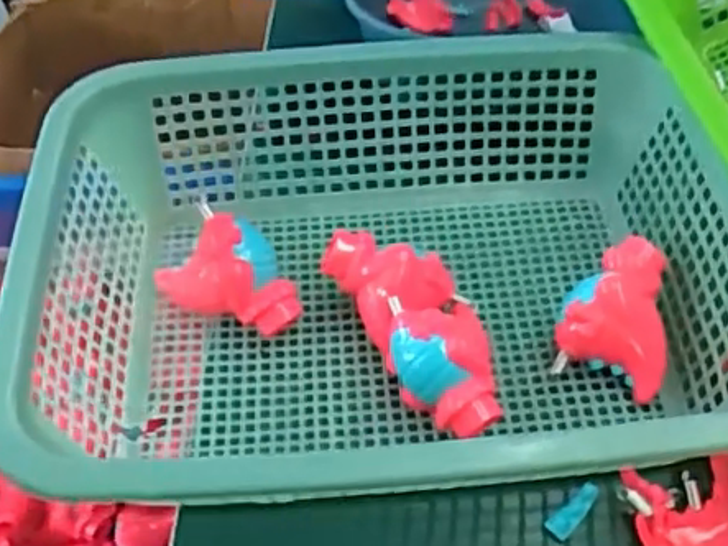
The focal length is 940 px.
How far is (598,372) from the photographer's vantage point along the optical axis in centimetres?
47.5

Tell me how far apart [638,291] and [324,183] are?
199 mm

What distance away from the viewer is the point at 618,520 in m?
0.433

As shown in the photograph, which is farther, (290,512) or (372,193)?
(372,193)

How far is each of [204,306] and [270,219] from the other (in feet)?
0.282

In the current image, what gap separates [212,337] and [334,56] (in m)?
0.170

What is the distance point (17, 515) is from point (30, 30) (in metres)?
0.625

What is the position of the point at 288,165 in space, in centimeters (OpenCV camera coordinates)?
(-4.5, -6.4, 55.4)

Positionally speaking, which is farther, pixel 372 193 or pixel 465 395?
pixel 372 193

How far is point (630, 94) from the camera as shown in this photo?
0.527 metres

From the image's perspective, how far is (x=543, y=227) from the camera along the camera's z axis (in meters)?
0.565

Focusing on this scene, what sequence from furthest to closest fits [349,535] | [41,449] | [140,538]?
1. [140,538]
2. [349,535]
3. [41,449]

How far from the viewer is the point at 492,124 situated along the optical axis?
551mm

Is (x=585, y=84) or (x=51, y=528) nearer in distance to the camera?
(x=585, y=84)

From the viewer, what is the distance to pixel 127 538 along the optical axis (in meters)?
0.850

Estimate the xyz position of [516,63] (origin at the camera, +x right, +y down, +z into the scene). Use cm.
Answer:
(8.6, -11.8, 52.4)

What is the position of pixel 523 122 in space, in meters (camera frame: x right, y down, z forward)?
(0.094, -0.089, 0.550)

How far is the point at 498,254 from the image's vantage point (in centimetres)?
56.8

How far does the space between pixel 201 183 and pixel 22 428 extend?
21.4cm

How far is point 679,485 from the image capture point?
1.440 feet

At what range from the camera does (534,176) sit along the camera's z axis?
0.569 metres

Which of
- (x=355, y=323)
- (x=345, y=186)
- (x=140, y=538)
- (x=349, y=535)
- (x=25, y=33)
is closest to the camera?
(x=349, y=535)

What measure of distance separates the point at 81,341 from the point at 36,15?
0.874 metres
